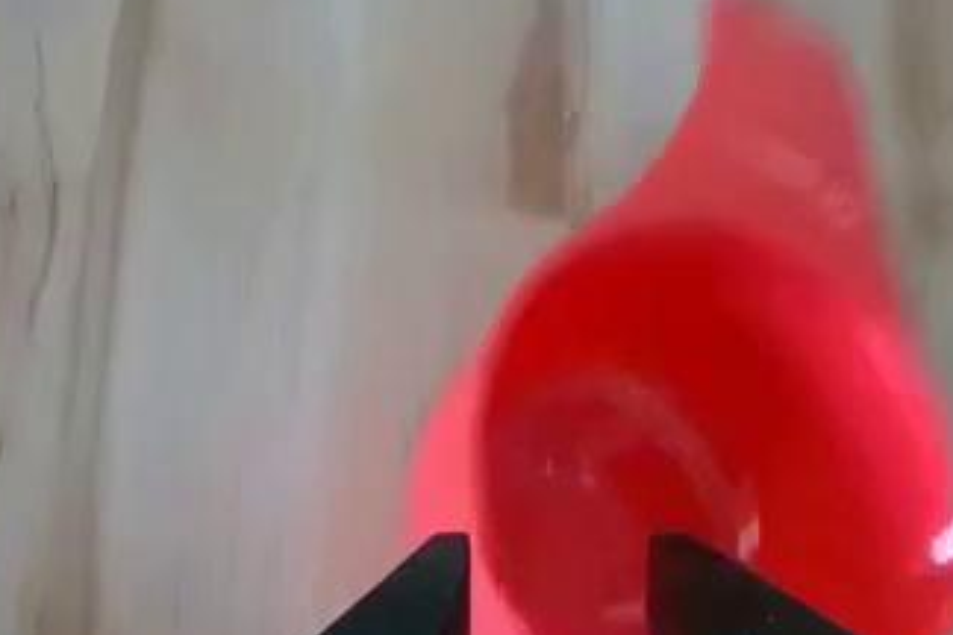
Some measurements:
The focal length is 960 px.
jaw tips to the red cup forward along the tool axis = 0.059 m
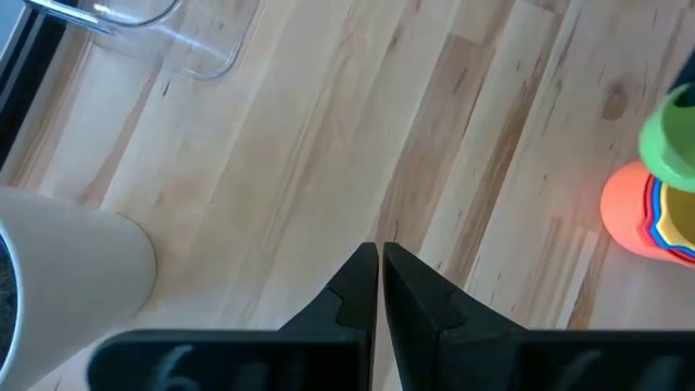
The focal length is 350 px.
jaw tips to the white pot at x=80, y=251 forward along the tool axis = 0.083 m
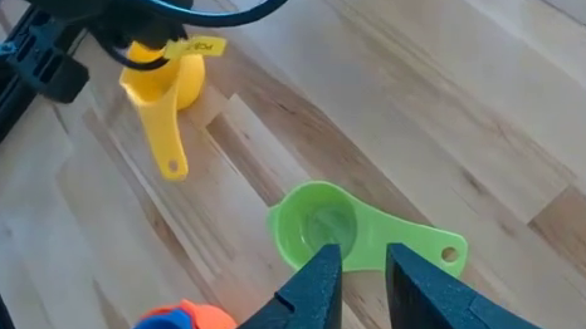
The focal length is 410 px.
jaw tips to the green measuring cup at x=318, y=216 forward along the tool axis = 0.192 m
